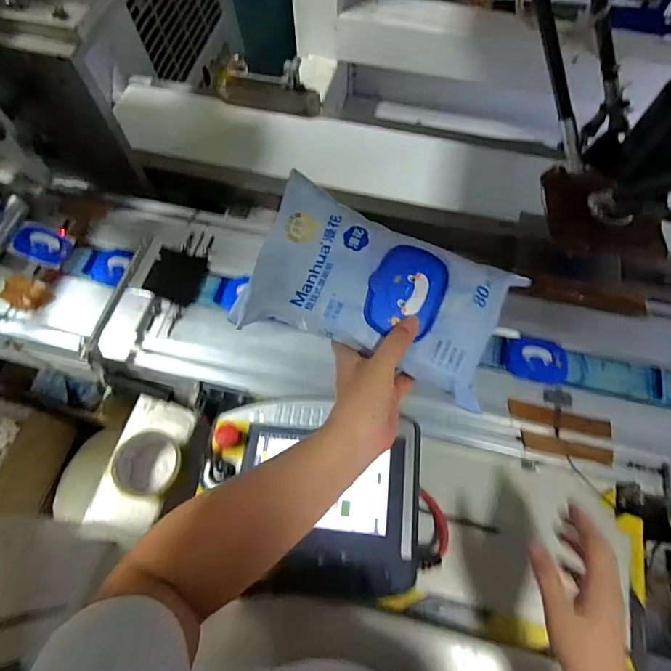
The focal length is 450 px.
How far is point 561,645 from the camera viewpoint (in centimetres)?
36.9

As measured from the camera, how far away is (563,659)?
0.365m

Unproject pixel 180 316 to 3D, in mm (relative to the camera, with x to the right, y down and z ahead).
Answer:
(-212, -27, 623)

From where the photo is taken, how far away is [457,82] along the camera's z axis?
40.21 inches

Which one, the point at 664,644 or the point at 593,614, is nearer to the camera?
the point at 593,614

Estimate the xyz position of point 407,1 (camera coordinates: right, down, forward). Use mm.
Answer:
(142, -657, 866)

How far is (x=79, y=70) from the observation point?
581mm

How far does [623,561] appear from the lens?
1.743 ft

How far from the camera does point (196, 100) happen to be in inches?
33.08

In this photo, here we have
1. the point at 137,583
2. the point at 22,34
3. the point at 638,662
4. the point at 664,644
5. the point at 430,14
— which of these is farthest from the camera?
the point at 664,644

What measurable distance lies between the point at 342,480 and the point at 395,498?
0.487 feet

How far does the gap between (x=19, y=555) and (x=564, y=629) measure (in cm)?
44.1

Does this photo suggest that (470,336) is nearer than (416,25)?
Yes

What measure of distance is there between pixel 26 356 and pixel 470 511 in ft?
2.277

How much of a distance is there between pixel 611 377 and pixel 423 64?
2.519 ft

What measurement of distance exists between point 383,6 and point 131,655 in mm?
1064

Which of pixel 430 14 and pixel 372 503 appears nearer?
pixel 372 503

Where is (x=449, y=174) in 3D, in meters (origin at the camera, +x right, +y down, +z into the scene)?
(0.197, -0.279, 0.770)

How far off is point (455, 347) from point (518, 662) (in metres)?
0.362

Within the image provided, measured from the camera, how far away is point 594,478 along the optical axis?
556 millimetres

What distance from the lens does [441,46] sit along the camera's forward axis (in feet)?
3.009

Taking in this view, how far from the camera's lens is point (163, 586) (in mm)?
350

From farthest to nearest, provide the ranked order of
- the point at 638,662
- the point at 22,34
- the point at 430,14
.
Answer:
the point at 430,14, the point at 22,34, the point at 638,662
